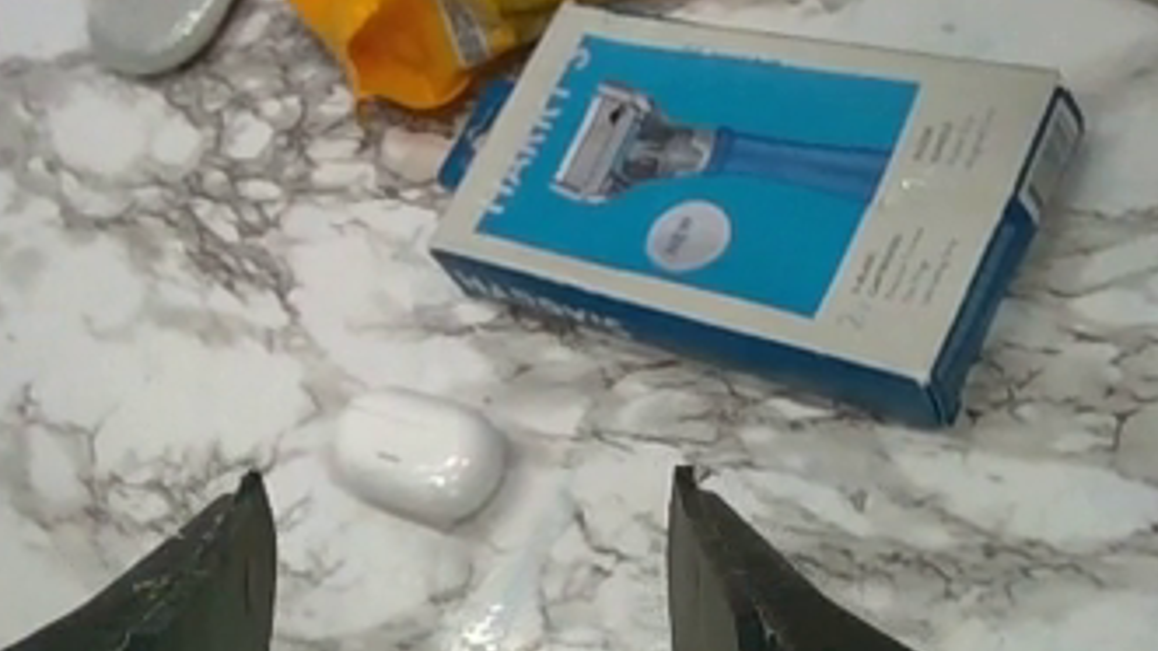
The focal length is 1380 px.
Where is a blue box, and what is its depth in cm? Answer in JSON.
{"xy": [806, 215], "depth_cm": 43.8}
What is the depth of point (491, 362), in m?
0.50
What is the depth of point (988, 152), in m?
0.42
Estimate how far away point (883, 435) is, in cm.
42.3
